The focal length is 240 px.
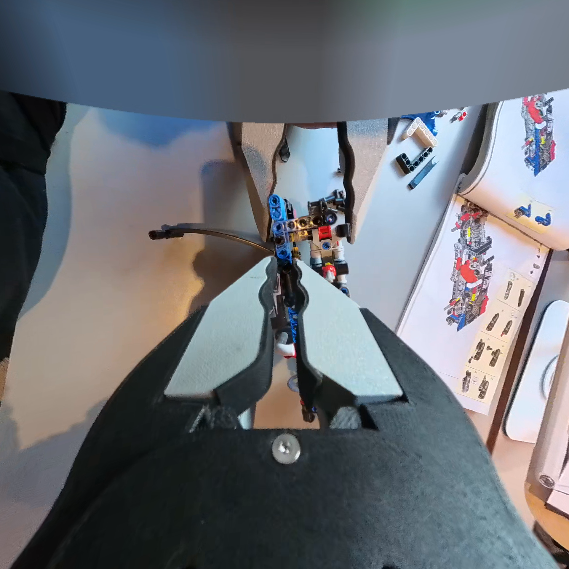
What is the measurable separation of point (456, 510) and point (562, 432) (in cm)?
39.7

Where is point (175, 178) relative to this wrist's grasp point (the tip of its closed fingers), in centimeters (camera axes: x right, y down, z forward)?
(-9.7, -8.1, 6.1)

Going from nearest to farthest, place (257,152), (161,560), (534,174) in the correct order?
(161,560) < (257,152) < (534,174)

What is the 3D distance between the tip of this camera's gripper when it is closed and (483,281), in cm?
30.8

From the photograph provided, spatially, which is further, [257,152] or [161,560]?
[257,152]

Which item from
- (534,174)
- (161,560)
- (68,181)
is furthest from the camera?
(534,174)

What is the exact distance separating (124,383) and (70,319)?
195mm

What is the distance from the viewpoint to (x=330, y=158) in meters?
0.25

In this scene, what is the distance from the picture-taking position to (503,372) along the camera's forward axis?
1.156ft

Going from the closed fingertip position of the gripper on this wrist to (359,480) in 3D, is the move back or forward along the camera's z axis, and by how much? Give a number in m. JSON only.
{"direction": "back", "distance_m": 0.107}

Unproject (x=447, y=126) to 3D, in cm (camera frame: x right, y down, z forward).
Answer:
(19.1, -18.5, 27.9)

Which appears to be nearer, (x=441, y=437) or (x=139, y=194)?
(x=441, y=437)

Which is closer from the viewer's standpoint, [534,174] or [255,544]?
[255,544]

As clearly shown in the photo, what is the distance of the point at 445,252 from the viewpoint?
0.29m

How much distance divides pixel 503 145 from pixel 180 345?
387 mm

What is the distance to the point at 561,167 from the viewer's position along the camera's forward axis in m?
0.31

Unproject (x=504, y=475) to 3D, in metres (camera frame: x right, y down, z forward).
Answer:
(0.349, 0.304, 0.379)

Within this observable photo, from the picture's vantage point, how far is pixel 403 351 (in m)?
0.08

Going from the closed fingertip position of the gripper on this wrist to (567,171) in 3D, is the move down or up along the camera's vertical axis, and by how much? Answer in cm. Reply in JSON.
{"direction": "up", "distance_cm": 13.3}

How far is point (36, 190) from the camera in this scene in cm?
16.7

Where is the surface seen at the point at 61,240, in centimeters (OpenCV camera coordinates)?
(-18.4, -3.6, 19.7)

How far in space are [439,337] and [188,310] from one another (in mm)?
306

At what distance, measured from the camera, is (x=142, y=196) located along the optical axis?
208 millimetres

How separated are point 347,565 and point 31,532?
1.133 ft

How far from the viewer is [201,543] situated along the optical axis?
0.04 meters

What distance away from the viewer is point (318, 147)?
0.24 meters

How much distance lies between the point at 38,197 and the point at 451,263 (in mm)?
406
